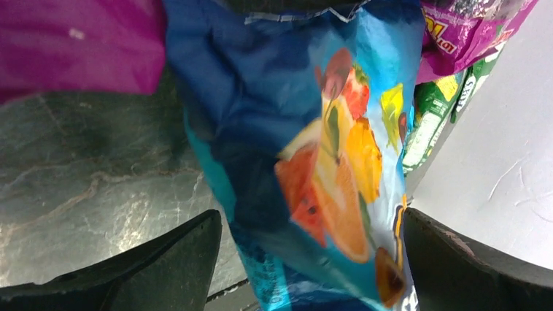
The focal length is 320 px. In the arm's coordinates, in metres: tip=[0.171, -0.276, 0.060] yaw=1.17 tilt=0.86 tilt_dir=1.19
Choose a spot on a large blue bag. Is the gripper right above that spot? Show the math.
Large blue bag: pixel (292, 110)
Where the gripper would land: (309, 215)
Error right in the image ≈ -0.003 m
Error up in the image ≈ 0.061 m
Image right, in the arm's axes = (cos(yaw), sin(yaw)) = (cos(1.17), sin(1.17)) = (0.390, 0.921)
Image up, in the arm's axes = (-sin(yaw), cos(yaw)) = (-0.921, 0.390)
Move = error right · image right + error up · image up = -0.003 · (0.390, 0.921) + 0.061 · (-0.921, 0.390) = (-0.057, 0.021) m
Goal = tip + move = (0.171, -0.276) + (-0.057, 0.021) = (0.114, -0.255) m
Distance to move = √((-0.057)² + 0.021²) = 0.061 m
Lined up (within 0.02 m)? 0.061 ≥ 0.02, so no
